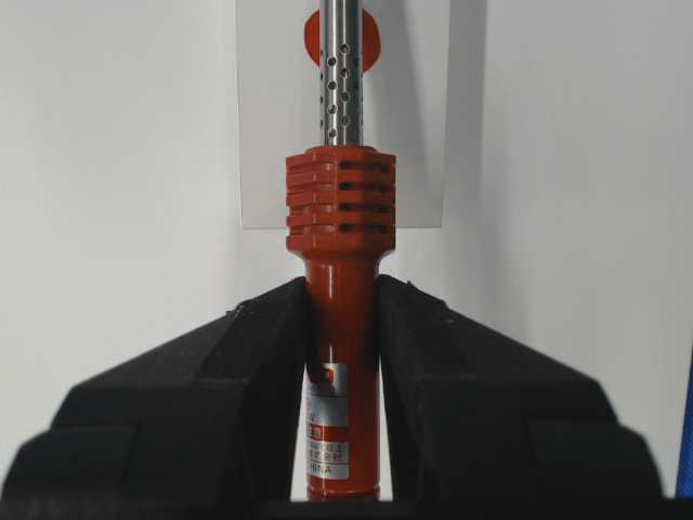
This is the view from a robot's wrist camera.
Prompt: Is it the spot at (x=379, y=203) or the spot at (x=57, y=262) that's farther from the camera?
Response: The spot at (x=57, y=262).

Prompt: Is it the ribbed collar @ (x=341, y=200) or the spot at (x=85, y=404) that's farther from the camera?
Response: The ribbed collar @ (x=341, y=200).

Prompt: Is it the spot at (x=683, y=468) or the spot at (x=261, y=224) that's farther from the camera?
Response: The spot at (x=683, y=468).

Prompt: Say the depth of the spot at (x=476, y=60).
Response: 199 millimeters.

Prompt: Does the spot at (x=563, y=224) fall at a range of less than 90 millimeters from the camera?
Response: Nope.

